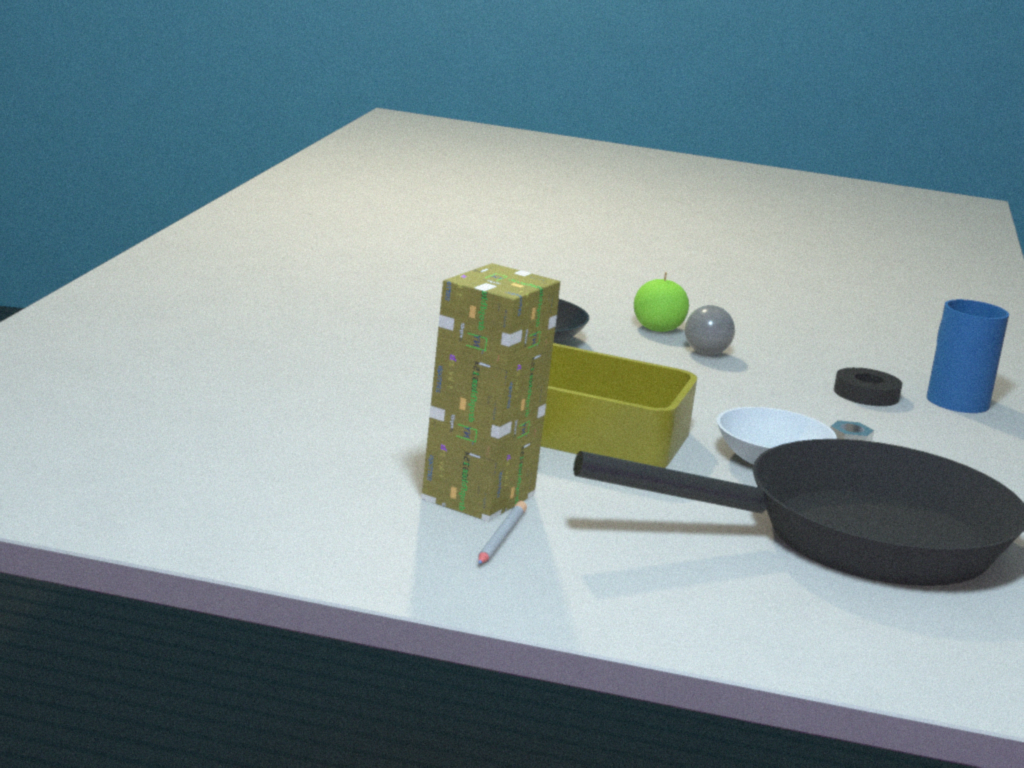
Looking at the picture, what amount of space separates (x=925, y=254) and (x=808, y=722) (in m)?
1.42

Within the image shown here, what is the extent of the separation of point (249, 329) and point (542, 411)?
1.629ft

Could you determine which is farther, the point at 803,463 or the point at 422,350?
the point at 422,350

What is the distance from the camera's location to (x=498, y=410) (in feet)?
4.76

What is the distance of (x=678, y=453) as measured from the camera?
1.69m

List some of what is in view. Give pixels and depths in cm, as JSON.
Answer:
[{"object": "box", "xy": [489, 389], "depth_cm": 145.1}]

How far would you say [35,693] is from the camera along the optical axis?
2521 millimetres

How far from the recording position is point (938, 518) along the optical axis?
5.219 feet

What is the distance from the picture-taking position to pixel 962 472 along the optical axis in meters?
1.61

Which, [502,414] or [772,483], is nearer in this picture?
[502,414]

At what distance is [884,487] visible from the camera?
163.2 cm

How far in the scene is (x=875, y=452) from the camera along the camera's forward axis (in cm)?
163.9

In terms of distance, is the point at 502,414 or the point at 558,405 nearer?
the point at 502,414

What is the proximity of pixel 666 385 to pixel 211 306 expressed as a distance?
54.2cm

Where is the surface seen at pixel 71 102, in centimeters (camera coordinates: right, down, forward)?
(-100.0, -63.9, 398.1)

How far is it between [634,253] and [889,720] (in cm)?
121.1

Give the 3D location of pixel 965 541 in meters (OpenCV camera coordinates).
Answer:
(0.400, 0.139, 1.547)

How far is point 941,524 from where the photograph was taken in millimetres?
1578
